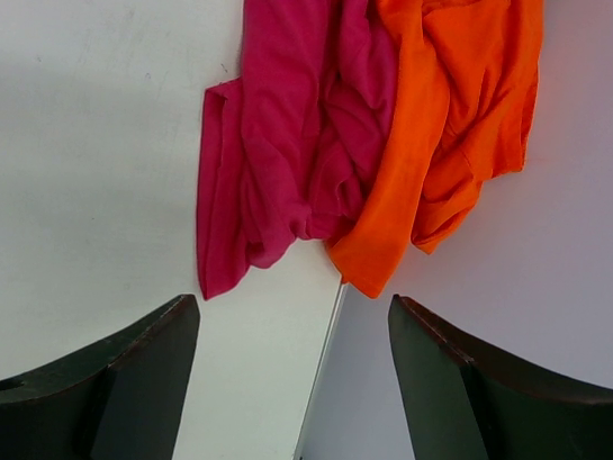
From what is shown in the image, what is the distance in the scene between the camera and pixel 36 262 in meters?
0.235

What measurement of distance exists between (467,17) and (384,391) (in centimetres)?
35.5

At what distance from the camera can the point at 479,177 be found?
0.369 metres

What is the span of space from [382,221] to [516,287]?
15.2 centimetres

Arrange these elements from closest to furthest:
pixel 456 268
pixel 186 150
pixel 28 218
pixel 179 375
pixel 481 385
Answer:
pixel 481 385 → pixel 179 375 → pixel 28 218 → pixel 186 150 → pixel 456 268

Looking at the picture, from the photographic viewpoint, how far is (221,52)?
11.10 inches

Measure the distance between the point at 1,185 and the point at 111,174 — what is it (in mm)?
56

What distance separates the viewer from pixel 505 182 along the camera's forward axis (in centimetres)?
40.8

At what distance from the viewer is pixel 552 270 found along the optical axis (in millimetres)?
379

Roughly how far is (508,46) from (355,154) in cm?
15.5

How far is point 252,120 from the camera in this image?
0.963ft

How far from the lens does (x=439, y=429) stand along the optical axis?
0.098m

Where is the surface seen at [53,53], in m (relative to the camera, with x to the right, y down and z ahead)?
(-0.126, -0.088, 0.217)

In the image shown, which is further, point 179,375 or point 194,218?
point 194,218

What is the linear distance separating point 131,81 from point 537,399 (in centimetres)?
25.1

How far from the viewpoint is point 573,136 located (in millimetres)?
377

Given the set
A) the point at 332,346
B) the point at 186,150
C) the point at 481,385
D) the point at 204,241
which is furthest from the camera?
the point at 332,346

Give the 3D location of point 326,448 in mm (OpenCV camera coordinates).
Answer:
(23, 250, 500)

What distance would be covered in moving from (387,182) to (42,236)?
8.72 inches

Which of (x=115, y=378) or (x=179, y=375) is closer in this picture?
(x=115, y=378)

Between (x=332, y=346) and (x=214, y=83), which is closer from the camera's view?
(x=214, y=83)

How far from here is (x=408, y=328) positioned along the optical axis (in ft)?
0.404

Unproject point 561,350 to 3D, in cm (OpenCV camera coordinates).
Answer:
(21.2, 10.0, 37.0)
